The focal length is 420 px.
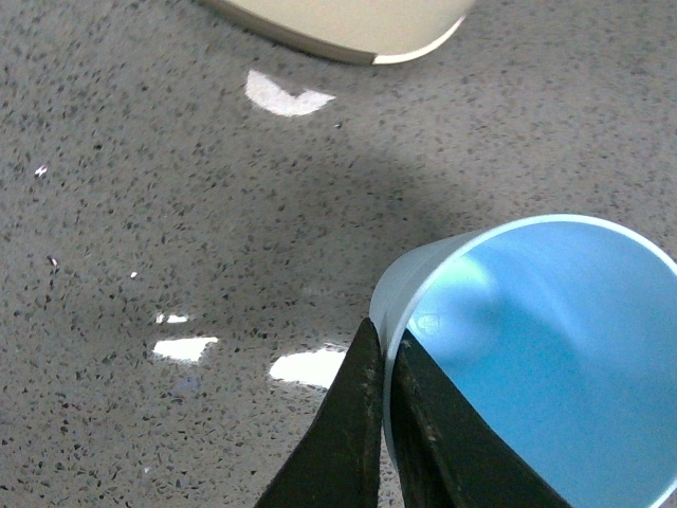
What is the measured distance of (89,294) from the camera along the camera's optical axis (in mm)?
160

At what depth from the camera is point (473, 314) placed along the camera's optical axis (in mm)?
168

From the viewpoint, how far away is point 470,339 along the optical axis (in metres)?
0.169

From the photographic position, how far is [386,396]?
0.082 meters

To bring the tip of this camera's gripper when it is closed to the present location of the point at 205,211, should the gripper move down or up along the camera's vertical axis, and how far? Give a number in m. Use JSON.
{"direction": "up", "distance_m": 0.038}

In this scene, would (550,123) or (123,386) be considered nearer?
(123,386)

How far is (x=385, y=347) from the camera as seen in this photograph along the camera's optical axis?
8.8 cm

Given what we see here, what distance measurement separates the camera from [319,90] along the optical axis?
0.588 ft

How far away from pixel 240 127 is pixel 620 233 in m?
0.137

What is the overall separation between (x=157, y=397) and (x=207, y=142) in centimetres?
10.3

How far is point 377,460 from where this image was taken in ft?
0.202

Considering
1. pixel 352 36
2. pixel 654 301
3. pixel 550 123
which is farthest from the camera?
pixel 550 123

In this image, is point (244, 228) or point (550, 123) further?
point (550, 123)

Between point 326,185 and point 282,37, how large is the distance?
0.059 m

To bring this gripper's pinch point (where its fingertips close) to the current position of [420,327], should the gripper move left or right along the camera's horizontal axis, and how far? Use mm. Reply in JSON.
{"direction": "right", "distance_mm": 23}

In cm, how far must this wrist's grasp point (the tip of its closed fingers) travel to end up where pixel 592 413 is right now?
7.3

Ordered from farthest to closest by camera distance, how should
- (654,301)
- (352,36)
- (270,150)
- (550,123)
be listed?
(550,123), (270,150), (352,36), (654,301)

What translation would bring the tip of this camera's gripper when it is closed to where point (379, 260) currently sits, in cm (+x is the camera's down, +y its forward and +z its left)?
(-1.8, 8.4, -0.8)

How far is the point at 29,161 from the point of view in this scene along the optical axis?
0.154 metres

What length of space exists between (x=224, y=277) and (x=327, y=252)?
4.4 centimetres

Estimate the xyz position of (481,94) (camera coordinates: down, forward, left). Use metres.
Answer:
(-0.078, 0.197, -0.068)

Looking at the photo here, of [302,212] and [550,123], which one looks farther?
[550,123]

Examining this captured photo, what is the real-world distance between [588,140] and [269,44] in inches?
6.39

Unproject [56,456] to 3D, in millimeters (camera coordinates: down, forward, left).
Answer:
(74, 158, 106)

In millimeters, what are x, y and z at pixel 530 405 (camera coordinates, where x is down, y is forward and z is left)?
(48, 139, -64)

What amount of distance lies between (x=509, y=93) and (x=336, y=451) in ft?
0.636

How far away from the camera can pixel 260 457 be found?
6.93 inches
